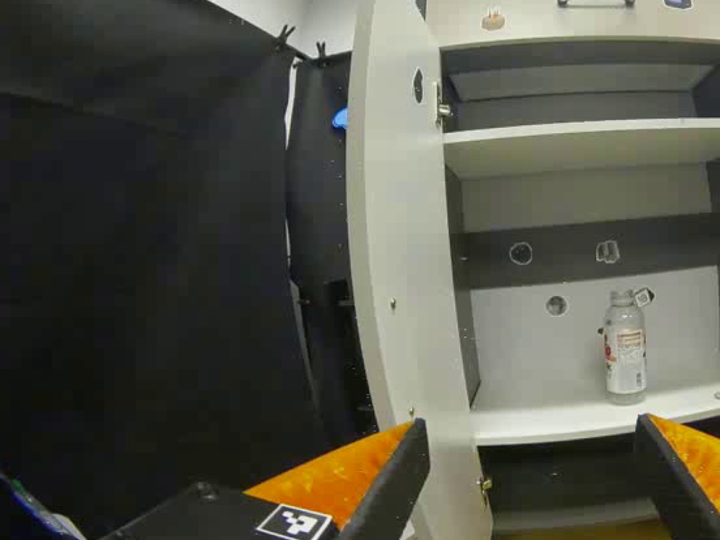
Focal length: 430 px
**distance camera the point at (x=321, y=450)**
1.189 metres

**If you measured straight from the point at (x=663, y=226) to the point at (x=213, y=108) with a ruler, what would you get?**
1.012 metres

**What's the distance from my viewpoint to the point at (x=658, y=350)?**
0.601 metres

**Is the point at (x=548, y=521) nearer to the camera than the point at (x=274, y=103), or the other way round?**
The point at (x=548, y=521)

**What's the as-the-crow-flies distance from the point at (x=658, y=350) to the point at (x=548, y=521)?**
0.410 metres

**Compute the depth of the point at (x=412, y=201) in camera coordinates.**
0.357 metres

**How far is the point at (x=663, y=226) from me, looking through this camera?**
0.582 metres

